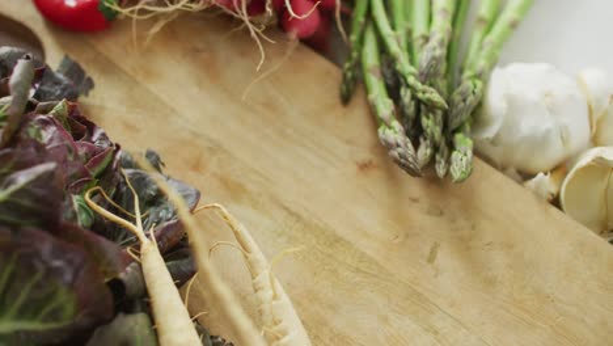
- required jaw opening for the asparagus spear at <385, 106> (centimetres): 1
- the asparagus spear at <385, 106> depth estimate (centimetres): 55
